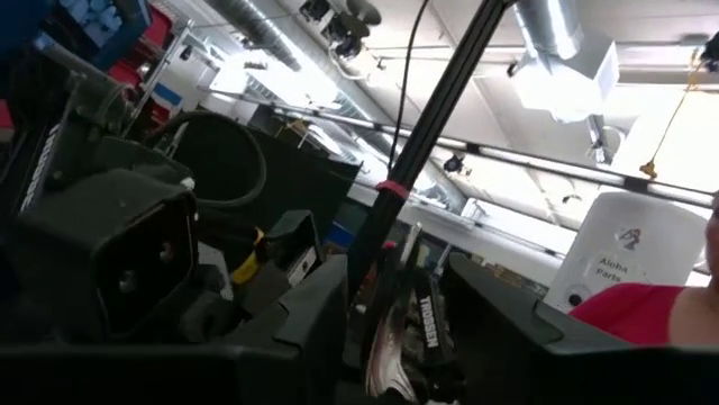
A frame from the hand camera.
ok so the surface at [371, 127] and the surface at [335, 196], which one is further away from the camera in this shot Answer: the surface at [371, 127]
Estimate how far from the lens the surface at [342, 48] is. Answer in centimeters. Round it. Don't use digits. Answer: three hundred eighty-three centimetres
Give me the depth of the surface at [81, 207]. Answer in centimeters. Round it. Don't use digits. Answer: twelve centimetres
